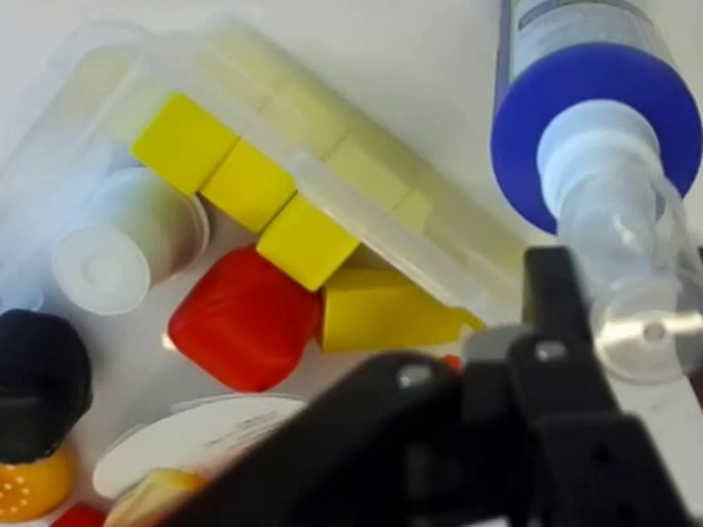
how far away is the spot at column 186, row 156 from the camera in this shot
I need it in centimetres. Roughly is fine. approx. 35 centimetres
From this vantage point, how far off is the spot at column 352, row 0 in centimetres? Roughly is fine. approx. 35 centimetres
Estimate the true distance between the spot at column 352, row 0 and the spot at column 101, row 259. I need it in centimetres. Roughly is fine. approx. 13 centimetres
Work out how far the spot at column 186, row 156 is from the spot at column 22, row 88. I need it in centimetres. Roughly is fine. approx. 8 centimetres
